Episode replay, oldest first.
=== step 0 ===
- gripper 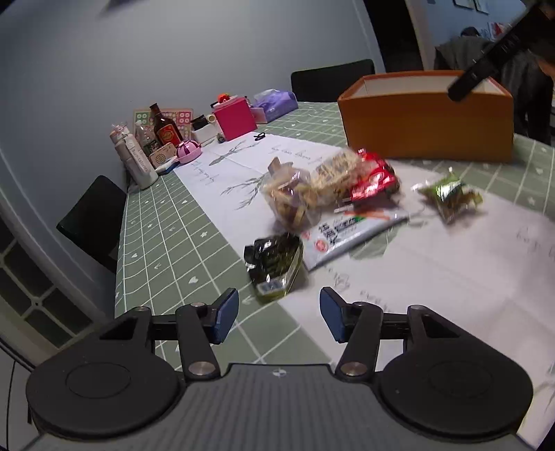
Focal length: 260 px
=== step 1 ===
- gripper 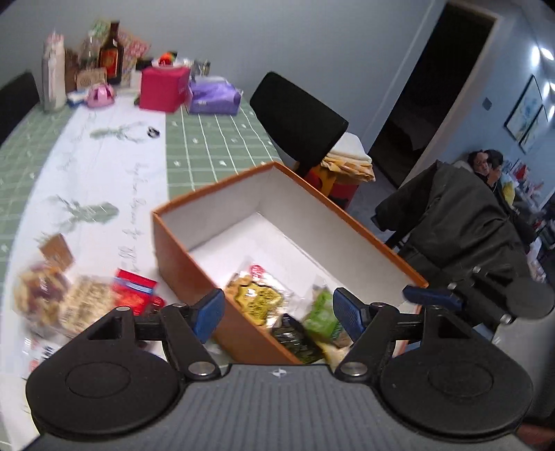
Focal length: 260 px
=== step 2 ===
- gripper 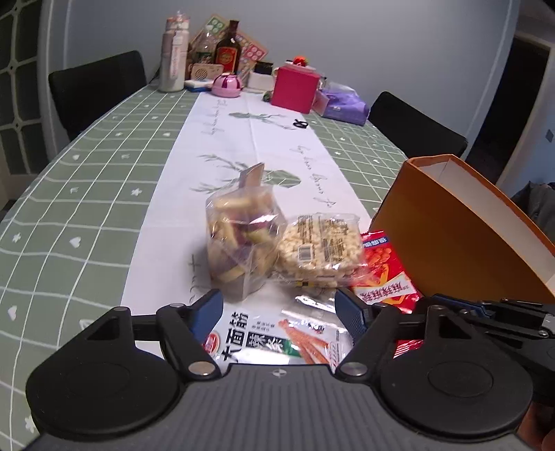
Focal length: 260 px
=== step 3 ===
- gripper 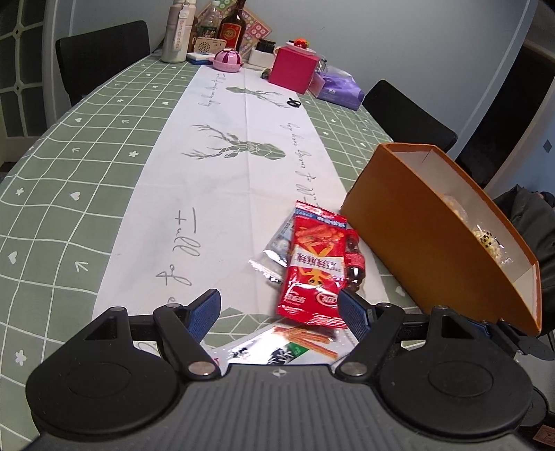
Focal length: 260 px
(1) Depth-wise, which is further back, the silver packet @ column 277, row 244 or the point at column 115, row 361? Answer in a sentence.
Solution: The silver packet @ column 277, row 244 sits farther back.
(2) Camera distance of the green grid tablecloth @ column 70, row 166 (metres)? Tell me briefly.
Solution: Depth: 0.25 meters.
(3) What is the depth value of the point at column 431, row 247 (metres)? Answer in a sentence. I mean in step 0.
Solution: The point at column 431, row 247 sits about 0.24 meters away.
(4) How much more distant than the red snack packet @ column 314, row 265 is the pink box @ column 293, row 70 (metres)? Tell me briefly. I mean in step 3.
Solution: Roughly 0.41 meters farther from the camera.
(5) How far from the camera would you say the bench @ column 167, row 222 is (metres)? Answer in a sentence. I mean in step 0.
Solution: That's 0.53 meters.
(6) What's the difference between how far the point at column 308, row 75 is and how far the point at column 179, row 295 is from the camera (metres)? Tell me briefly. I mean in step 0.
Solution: 0.61 meters farther.
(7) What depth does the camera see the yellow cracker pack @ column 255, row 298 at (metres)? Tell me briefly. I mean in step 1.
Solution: 0.32 meters.
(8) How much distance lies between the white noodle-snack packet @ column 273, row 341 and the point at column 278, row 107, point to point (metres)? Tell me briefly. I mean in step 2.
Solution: Close to 0.67 meters.
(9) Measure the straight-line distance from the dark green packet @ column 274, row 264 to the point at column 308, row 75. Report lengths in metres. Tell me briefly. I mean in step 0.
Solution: ~0.96 meters
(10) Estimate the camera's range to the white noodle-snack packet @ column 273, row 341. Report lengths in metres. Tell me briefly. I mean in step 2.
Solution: 0.18 meters or so.
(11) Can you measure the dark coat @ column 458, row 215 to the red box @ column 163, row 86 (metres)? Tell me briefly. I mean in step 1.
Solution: About 0.87 meters.
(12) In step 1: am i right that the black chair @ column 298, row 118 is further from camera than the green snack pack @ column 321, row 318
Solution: yep
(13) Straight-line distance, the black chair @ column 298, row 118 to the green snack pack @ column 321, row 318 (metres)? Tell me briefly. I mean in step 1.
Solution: roughly 0.61 meters
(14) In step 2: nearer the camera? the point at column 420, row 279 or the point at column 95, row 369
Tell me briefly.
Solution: Closer: the point at column 95, row 369
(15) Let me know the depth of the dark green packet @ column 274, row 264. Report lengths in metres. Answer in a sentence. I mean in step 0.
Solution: Its depth is about 0.28 meters.
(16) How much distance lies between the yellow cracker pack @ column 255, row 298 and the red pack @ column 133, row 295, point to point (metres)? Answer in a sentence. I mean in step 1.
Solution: The distance is about 0.15 meters.
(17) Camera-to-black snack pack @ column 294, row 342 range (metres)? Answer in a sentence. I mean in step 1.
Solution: That's 0.29 meters.
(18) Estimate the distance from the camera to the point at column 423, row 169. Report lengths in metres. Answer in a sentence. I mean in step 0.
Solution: That's 0.35 meters.
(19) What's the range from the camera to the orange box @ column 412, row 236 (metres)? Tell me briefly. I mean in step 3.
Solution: Estimated at 0.27 meters.
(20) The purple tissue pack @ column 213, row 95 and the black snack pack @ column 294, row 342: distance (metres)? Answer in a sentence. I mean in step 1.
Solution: It comes to 0.67 meters.
